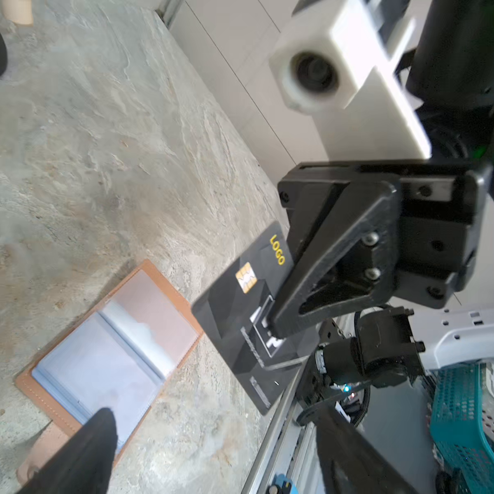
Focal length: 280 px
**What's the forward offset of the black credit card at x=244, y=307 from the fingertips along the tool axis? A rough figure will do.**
0.04 m.

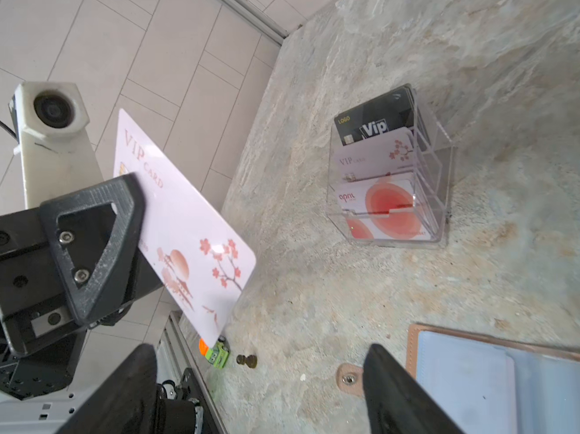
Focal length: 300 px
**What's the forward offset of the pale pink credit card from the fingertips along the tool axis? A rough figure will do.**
0.04 m.

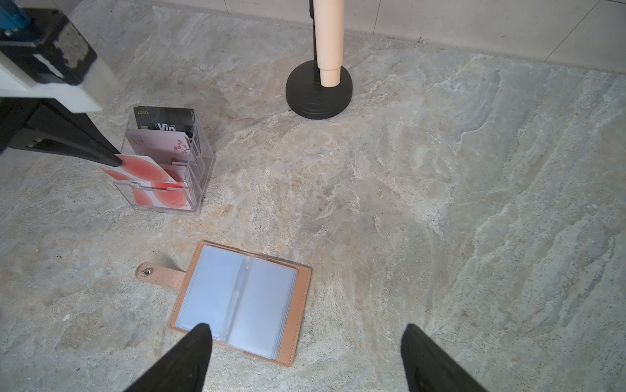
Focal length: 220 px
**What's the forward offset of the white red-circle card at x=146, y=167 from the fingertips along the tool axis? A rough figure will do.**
0.19 m.

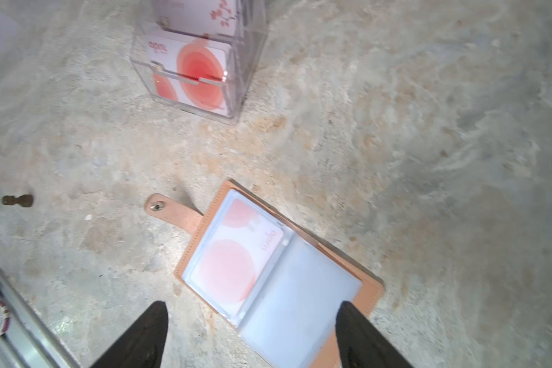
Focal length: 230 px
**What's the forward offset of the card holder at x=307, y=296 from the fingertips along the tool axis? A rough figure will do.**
0.08 m.

